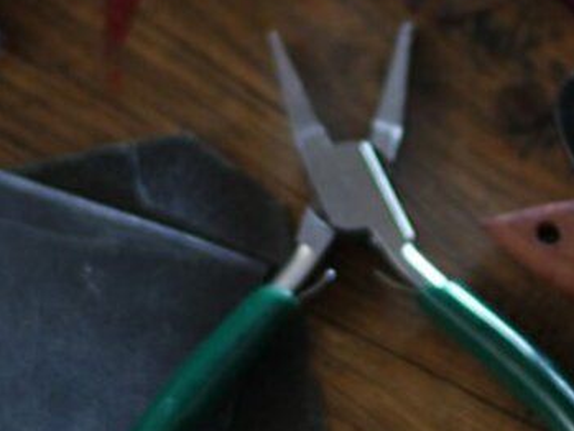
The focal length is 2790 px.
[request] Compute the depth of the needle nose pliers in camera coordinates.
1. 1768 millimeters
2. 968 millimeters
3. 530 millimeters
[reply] 3. 530 millimeters
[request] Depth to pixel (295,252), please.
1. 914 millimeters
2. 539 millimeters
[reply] 2. 539 millimeters
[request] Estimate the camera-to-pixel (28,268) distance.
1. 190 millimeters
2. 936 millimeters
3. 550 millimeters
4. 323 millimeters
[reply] 3. 550 millimeters
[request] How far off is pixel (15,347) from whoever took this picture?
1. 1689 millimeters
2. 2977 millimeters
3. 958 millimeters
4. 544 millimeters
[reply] 4. 544 millimeters
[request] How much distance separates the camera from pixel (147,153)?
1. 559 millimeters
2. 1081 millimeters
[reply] 1. 559 millimeters
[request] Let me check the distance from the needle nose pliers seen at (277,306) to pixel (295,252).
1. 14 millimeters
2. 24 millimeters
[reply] 1. 14 millimeters
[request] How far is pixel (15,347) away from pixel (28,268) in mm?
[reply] 16 millimeters
